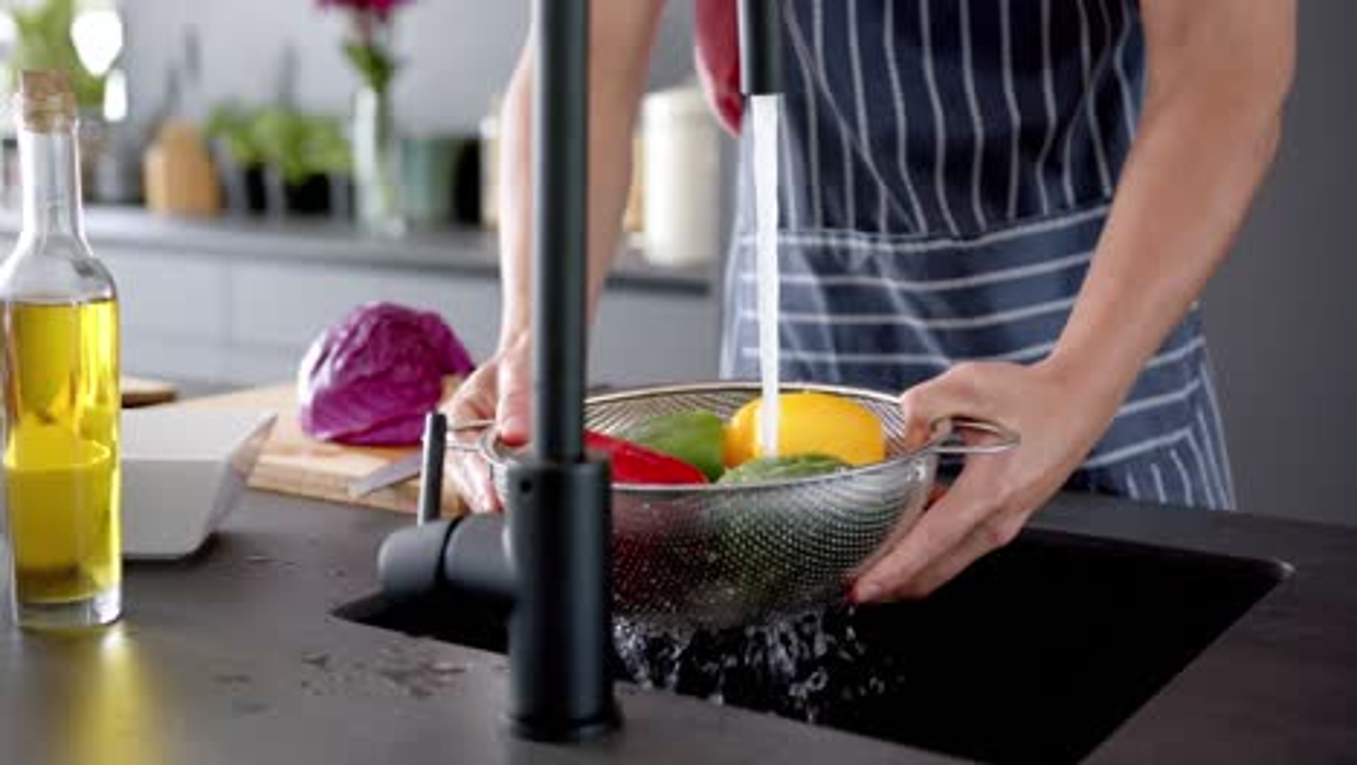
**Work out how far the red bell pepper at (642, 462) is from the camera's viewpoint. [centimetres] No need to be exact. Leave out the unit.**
157

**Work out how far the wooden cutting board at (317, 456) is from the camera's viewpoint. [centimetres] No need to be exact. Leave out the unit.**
201

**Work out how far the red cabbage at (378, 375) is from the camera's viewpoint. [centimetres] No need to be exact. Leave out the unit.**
210

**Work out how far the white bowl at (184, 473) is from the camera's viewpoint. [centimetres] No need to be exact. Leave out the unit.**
169

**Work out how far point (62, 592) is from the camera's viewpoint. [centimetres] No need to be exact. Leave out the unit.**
155

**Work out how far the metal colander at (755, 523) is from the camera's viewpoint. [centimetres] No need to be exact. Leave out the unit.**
153

